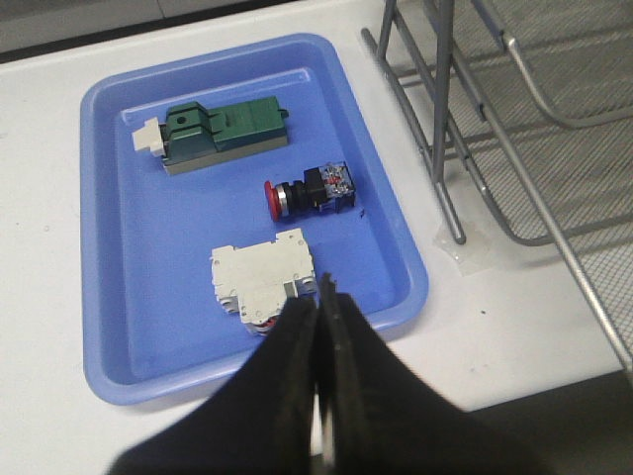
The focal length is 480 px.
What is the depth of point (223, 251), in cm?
38.8
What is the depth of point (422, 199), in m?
0.442
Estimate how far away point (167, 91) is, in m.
0.518
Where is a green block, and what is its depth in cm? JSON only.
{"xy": [223, 133], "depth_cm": 44.8}
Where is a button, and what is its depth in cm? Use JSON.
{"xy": [308, 190], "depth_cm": 41.0}
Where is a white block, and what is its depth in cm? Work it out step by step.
Position in the image: (263, 282)
Edge pixels: (215, 296), (314, 271)
Size in pixels = sqrt((314 - 215)**2 + (296 - 271)**2) = 102 px
Actual size ~ 7.7 cm
Depth = focal length * actual size / size in pixels = 480 * 7.7 / 102 = 36.2 cm
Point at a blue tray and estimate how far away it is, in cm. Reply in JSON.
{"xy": [129, 347], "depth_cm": 38.5}
